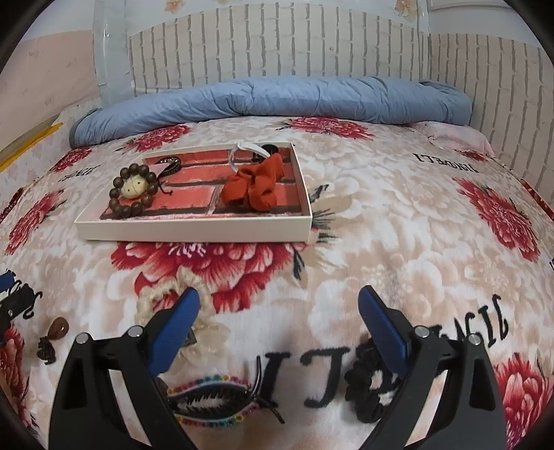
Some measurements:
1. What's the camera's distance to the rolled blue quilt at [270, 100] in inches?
26.4 in
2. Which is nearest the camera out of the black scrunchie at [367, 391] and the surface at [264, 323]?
the black scrunchie at [367, 391]
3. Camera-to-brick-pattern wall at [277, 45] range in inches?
32.5 in
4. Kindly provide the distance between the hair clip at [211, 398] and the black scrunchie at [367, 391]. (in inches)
4.0 in
